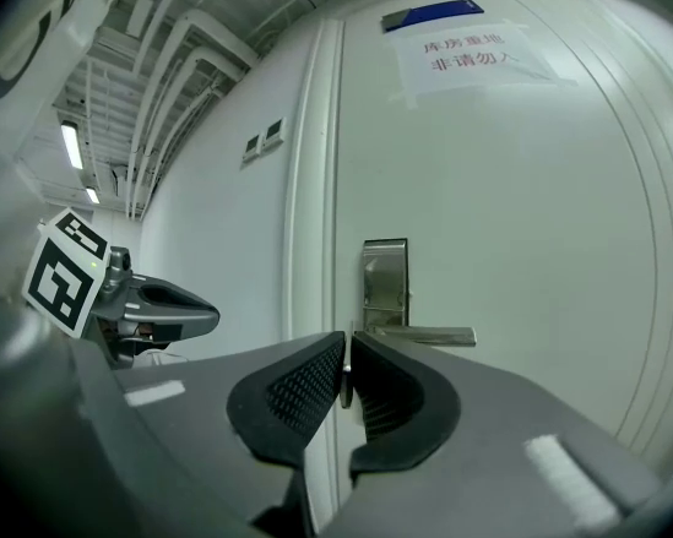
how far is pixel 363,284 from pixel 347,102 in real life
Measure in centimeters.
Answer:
Approximately 38.7 cm.
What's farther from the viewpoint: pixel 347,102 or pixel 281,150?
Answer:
My answer is pixel 281,150.
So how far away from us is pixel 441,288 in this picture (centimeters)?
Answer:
That's 23.2 cm.
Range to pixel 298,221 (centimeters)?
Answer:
It's 35.5 cm away.
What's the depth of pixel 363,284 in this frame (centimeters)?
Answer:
29.7 cm, roughly.
